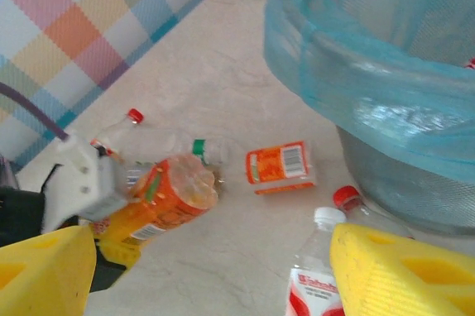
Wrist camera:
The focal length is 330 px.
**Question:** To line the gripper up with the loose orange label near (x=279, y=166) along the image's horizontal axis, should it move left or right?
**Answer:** right

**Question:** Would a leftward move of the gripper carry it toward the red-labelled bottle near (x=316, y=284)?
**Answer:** no

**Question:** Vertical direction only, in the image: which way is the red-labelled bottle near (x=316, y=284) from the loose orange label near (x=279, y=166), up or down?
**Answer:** down

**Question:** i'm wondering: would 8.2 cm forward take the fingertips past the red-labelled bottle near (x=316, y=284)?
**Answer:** no

